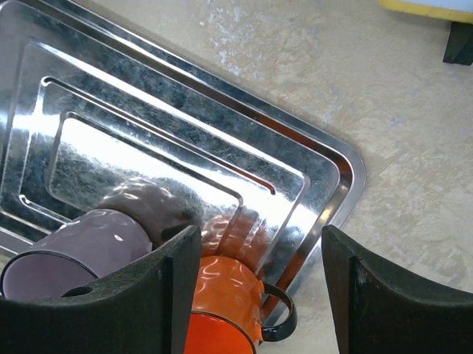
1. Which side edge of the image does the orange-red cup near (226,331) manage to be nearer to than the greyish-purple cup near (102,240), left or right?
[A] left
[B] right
B
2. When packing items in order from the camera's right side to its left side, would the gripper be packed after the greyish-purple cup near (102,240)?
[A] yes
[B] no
B
